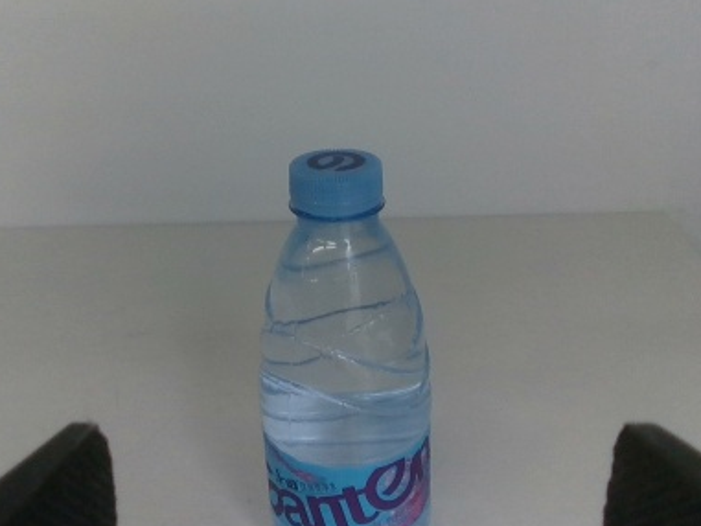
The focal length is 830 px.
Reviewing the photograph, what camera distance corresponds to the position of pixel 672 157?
61.5cm

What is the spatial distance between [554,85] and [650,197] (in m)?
0.116

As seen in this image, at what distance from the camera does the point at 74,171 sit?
2.065 ft

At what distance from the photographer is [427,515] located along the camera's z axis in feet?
1.074

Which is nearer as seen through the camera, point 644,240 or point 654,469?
point 654,469

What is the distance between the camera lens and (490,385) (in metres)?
0.438

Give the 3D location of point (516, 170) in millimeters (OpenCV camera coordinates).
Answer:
(123, -69, 622)

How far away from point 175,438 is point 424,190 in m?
0.301

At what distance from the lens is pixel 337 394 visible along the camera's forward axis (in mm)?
277

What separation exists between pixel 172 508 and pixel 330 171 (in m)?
0.186

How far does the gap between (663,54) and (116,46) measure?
0.379 metres

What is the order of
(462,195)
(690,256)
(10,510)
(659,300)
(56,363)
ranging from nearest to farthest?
(10,510), (56,363), (659,300), (690,256), (462,195)

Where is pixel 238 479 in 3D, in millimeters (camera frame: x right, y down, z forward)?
(-51, 98, 378)

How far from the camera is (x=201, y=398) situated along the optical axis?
17.11 inches

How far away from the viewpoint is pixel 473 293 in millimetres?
531

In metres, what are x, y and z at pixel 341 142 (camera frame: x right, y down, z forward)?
(-0.007, -0.089, 0.614)

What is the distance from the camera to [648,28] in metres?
0.573

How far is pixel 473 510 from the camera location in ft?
1.161

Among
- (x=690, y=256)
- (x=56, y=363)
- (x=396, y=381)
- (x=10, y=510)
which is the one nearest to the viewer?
(x=10, y=510)

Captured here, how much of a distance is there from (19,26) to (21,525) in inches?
22.19

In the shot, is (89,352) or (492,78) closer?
(89,352)

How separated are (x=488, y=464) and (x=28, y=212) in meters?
0.432

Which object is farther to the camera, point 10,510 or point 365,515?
point 365,515
